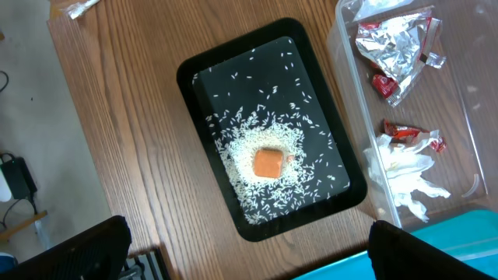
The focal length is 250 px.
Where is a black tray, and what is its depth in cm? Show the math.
Pixel: (285, 27)
Endpoints: (234, 39), (307, 222)
Size in the image = √((307 − 234)² + (222 − 39)²) = 197 px
Physical size ≈ 29.0 cm
Distance from the camera = focal length × physical size / size in the image = 250 × 29.0 / 197 = 36.8 cm
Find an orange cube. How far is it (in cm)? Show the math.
Pixel: (268, 159)
Endpoints: (254, 161), (281, 165)
Size in the image = √((281 − 254)² + (165 − 161)²) = 27 px
Physical size ≈ 3.8 cm
Distance from the camera = focal length × physical size / size in the image = 250 × 3.8 / 27 = 35.2 cm
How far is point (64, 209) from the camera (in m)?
1.288
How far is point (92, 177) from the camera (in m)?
1.259
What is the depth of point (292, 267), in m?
0.386
